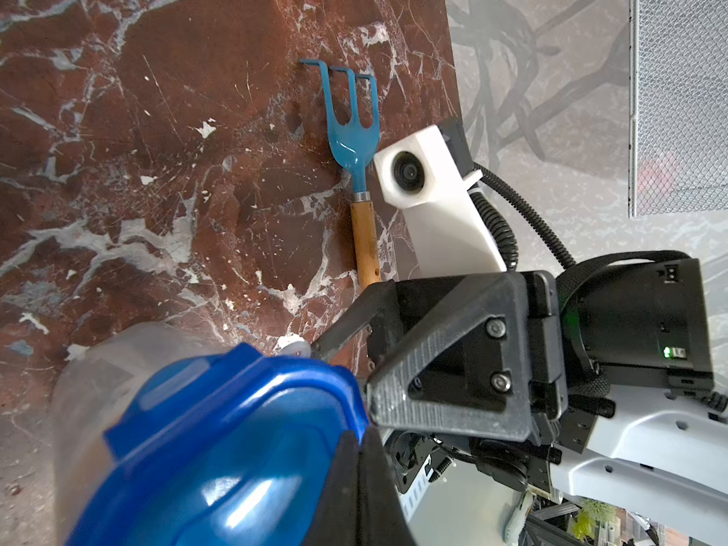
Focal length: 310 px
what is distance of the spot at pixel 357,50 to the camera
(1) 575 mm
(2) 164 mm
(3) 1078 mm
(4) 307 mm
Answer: (4)
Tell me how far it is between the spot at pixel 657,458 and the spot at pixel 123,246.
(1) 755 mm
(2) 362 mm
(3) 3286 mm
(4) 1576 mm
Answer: (2)
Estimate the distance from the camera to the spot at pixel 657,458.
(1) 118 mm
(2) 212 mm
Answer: (2)
